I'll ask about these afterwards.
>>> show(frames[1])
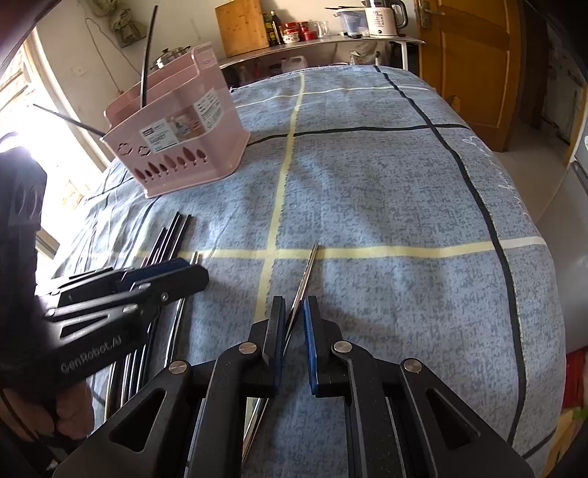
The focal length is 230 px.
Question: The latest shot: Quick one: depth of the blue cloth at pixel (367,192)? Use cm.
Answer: 16.0 centimeters.

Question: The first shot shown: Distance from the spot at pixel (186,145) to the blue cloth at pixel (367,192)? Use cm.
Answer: 17.7 centimeters.

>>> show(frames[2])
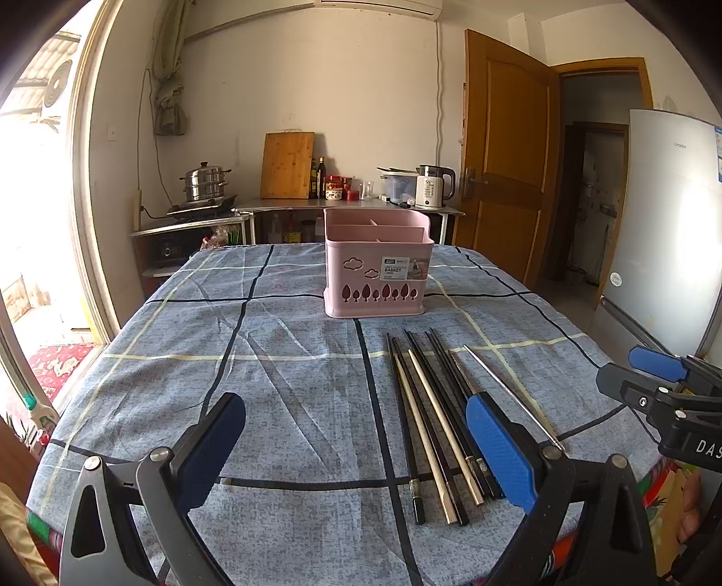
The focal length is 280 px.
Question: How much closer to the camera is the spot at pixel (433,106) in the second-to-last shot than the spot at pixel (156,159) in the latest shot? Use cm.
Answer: 95.4 centimeters.

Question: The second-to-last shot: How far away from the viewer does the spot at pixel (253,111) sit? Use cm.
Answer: 30.7 centimeters.

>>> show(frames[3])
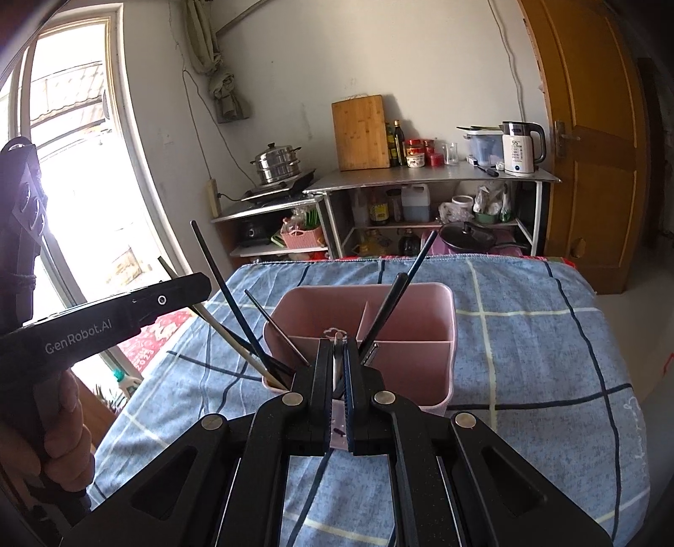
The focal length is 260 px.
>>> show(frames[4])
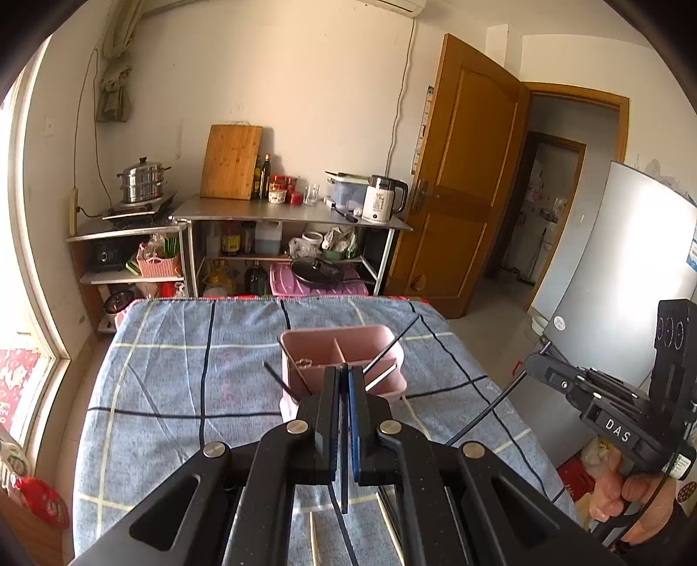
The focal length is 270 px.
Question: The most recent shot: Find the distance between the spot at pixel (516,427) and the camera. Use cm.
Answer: 39.6 centimeters.

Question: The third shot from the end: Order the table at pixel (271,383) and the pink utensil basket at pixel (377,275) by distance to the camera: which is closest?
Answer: The table.

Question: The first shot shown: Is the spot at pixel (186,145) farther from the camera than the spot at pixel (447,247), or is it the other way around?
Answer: The spot at pixel (186,145).

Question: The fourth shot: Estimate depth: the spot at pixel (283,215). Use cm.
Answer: 120.8 centimeters.

